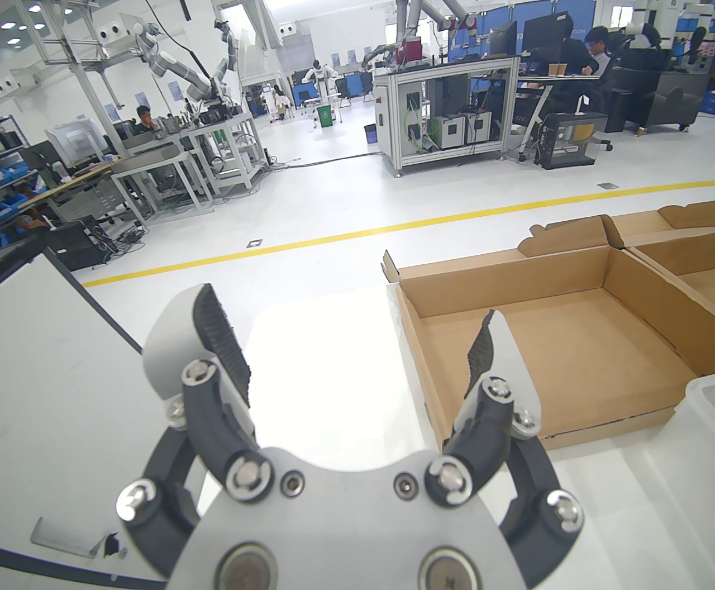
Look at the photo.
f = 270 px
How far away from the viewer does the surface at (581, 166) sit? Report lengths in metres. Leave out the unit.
2.38
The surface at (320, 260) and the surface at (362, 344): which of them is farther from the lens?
surface at (320, 260)
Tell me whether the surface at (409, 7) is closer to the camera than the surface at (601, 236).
no
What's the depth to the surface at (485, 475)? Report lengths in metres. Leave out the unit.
0.06
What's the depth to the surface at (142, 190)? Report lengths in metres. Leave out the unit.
3.36
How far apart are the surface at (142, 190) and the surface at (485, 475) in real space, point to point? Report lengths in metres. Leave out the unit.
4.52
